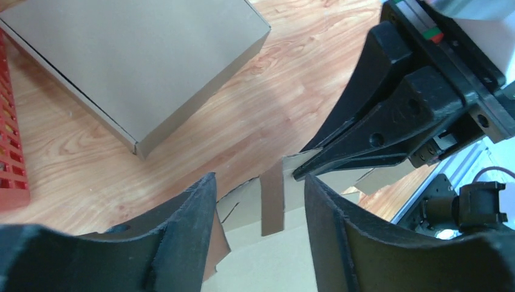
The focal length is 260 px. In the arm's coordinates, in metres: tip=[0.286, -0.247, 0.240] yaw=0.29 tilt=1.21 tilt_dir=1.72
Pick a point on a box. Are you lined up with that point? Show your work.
Box: at (142, 56)
Spot straight below the gripper: (197, 206)
Error right in the image: about -0.088 m
Error up in the image: about 0.163 m
Image right, in the arm's axes = (cos(yaw), sin(yaw)) = (cos(0.29), sin(0.29)) = (0.958, 0.286)
Image up, in the arm's axes = (-sin(yaw), cos(yaw)) = (-0.286, 0.958)
Move = error right * image right + error up * image up = -0.088 * (0.958, 0.286) + 0.163 * (-0.286, 0.958) = (-0.131, 0.131) m
Goal = tip + move = (0.286, -0.247) + (-0.131, 0.131) = (0.155, -0.116) m
Distance to move = sqrt((-0.131)^2 + 0.131^2) = 0.185 m
Lined up (within 0.02 m)? 0.185 >= 0.02, so no
